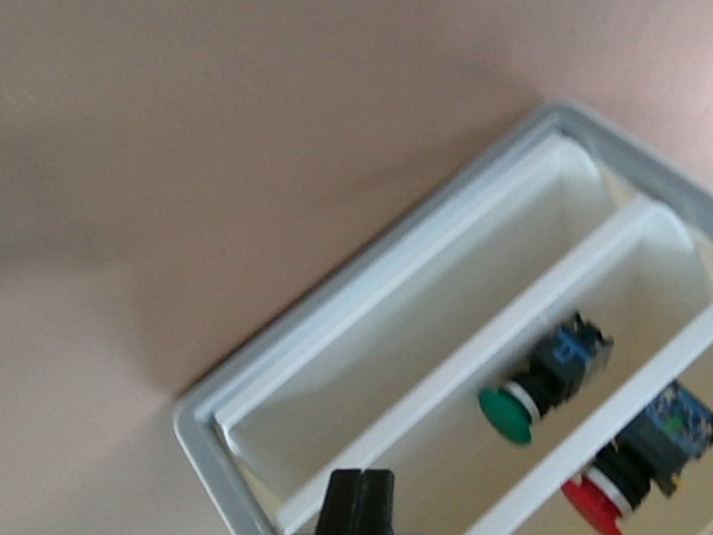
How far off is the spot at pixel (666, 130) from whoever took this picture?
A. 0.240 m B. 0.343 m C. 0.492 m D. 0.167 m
C.
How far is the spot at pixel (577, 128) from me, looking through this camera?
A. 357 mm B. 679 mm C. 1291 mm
A.
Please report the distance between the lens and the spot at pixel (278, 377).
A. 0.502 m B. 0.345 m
B.
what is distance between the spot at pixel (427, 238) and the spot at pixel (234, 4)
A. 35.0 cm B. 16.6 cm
B.
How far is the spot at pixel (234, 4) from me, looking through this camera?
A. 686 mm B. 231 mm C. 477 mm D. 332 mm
B.
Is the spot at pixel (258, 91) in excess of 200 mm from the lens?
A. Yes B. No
A.
